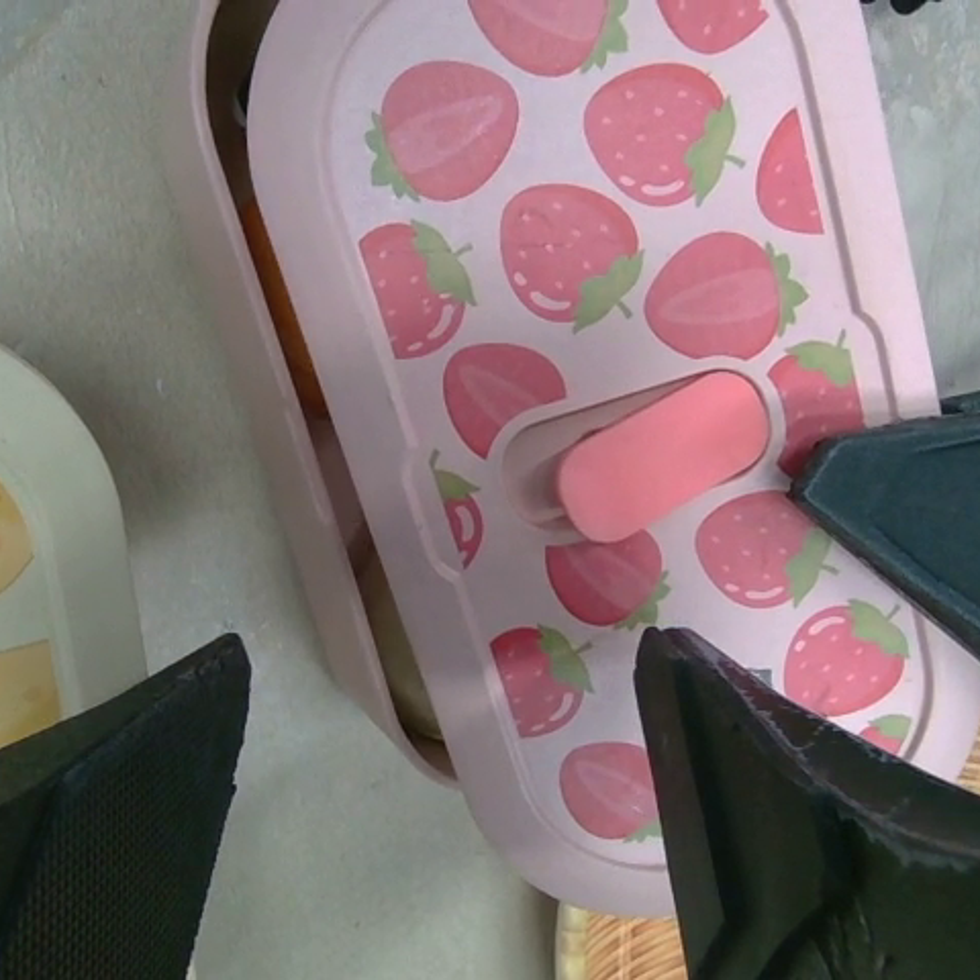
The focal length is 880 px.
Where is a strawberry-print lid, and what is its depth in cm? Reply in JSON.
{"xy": [566, 235], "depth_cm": 14.1}
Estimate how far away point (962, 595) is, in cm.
15.0
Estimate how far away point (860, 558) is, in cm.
14.7
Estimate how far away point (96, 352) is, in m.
0.184
